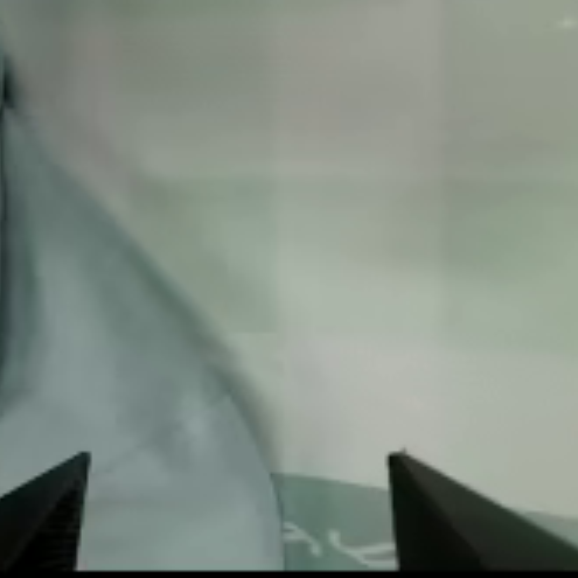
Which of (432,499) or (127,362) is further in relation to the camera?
(127,362)

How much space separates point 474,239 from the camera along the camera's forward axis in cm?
19.9

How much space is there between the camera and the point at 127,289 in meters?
0.231

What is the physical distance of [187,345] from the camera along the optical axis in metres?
0.229

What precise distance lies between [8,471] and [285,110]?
144 millimetres

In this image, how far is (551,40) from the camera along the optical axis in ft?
0.606

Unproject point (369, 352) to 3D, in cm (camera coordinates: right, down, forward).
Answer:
(2.1, 1.7, 21.3)

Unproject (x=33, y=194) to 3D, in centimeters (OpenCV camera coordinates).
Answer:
(-7.5, -2.8, 23.3)

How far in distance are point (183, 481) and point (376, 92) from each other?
12.4cm

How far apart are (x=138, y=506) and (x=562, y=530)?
12.1 cm

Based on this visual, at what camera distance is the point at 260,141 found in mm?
212

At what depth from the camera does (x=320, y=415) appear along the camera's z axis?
0.221m

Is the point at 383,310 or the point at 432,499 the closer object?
the point at 432,499

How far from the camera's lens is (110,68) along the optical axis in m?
0.220

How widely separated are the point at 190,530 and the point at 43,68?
0.142 metres

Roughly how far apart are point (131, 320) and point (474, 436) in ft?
0.330

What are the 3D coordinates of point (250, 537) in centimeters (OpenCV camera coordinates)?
(-1.1, 7.3, 23.4)

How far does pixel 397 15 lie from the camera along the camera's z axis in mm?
196

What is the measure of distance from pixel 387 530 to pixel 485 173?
99mm

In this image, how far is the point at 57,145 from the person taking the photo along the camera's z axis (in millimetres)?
228
